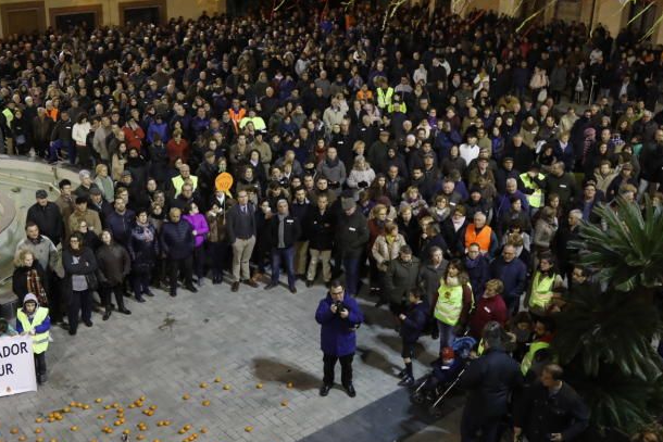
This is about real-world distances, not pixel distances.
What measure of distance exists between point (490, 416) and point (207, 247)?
6.16 meters

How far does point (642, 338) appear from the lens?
8.71 m

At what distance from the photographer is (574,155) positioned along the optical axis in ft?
52.8

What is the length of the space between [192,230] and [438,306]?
4325mm

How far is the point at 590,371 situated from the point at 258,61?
18.3 metres

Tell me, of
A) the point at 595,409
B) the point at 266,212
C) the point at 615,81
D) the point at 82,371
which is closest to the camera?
the point at 595,409

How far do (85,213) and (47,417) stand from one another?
3731mm

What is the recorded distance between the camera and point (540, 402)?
8.15 metres

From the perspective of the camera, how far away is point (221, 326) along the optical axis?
39.7 feet

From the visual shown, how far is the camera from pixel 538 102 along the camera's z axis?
18529mm

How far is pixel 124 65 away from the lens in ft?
78.9

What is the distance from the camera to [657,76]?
23461 millimetres

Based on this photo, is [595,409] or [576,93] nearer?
[595,409]

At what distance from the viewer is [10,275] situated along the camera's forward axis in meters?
13.4

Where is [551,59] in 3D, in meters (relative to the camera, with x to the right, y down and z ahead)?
(6.67, -4.95, 24.74)

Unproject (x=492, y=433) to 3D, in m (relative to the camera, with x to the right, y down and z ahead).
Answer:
(1.80, 2.40, 9.04)

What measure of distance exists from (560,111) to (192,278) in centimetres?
1269

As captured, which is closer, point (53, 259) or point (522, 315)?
point (522, 315)

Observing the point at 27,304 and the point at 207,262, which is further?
the point at 207,262

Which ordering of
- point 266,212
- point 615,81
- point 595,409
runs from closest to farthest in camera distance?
point 595,409 < point 266,212 < point 615,81

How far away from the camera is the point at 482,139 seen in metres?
15.7

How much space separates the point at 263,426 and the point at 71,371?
300 cm

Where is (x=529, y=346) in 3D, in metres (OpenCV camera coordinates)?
(2.31, 1.48, 9.47)
